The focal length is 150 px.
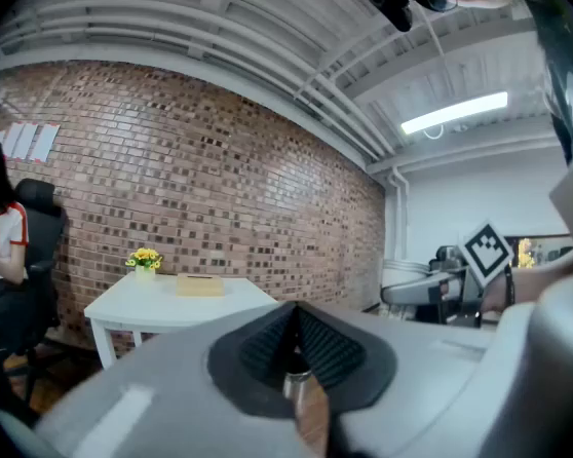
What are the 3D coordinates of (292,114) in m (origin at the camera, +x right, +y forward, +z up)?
(0.058, 1.398, 1.200)

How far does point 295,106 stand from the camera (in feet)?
4.680

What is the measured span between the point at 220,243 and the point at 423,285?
108.9 centimetres

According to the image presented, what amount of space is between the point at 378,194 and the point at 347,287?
5.543 feet

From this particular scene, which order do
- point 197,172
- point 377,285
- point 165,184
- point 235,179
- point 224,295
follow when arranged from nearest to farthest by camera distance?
point 224,295, point 165,184, point 197,172, point 235,179, point 377,285

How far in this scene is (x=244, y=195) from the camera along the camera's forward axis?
1.140 meters

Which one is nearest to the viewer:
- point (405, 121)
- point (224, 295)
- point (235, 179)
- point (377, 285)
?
point (224, 295)

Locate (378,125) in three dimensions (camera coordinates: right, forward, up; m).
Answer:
(1.320, 1.779, 1.480)

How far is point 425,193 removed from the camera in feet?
6.428

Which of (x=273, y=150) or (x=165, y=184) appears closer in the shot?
(x=165, y=184)

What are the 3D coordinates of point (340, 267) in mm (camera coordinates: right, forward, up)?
(643, 1769, -462)

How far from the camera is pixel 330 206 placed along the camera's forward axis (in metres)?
1.684

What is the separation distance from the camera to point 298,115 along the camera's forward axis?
1.445 m

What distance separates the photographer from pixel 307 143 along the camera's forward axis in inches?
59.48

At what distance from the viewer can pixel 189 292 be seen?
60.5 cm

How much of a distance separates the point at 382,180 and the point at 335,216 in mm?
1668

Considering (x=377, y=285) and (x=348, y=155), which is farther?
(x=377, y=285)

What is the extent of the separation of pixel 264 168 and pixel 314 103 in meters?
0.979

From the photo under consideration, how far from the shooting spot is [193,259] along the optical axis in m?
0.928

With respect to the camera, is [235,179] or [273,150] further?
[273,150]

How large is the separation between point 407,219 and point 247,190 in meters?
2.404

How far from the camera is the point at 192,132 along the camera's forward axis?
0.903 meters

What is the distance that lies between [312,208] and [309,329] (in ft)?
4.877
